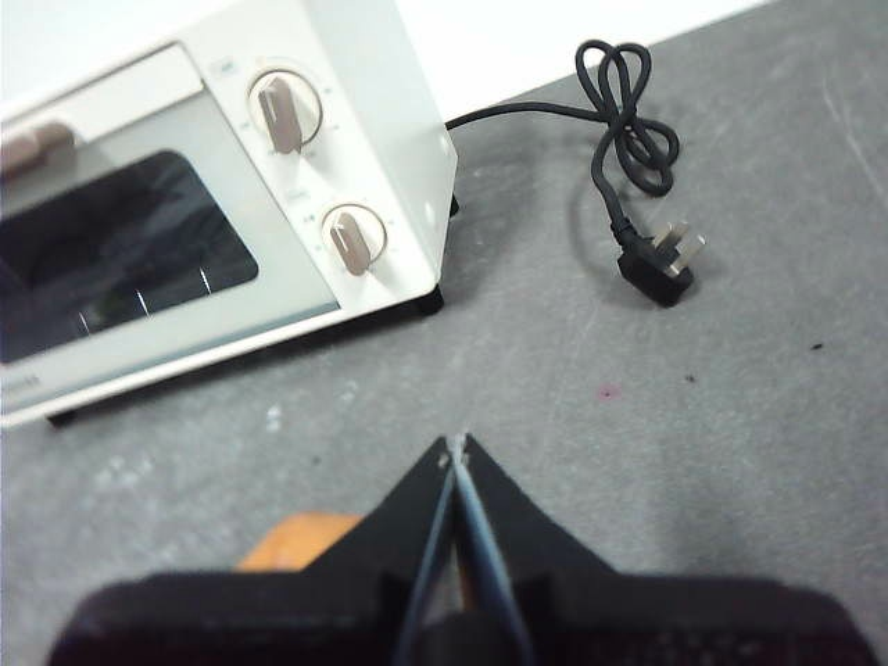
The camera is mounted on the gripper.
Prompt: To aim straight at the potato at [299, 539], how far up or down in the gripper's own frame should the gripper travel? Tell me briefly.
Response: That's 0.077 meters down, gripper frame.

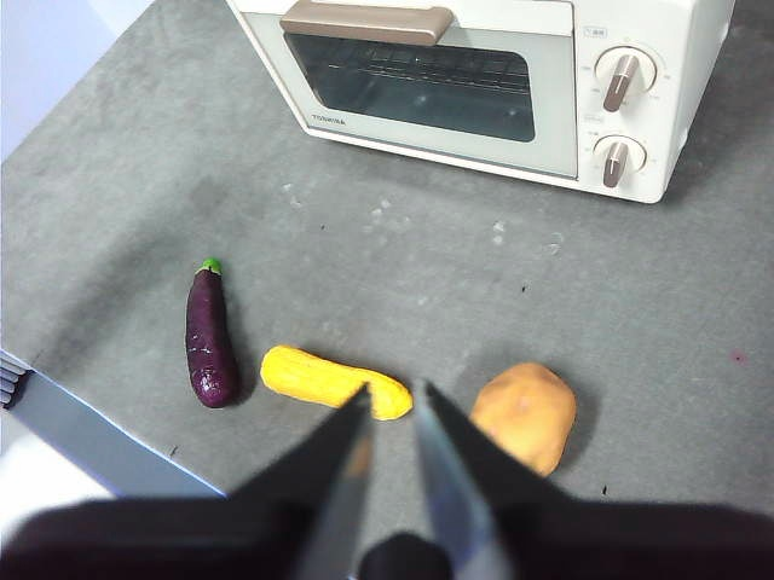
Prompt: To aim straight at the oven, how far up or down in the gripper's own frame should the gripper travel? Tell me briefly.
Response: That's 0.066 meters up, gripper frame.

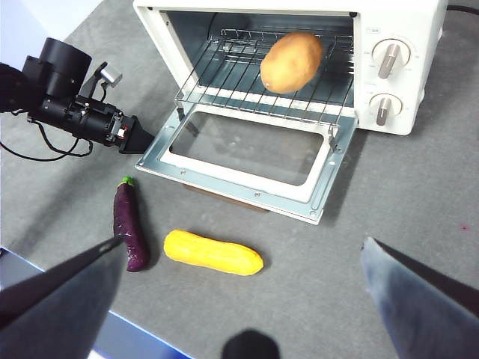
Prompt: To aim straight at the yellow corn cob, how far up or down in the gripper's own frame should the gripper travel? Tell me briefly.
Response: That's 0.163 meters down, gripper frame.

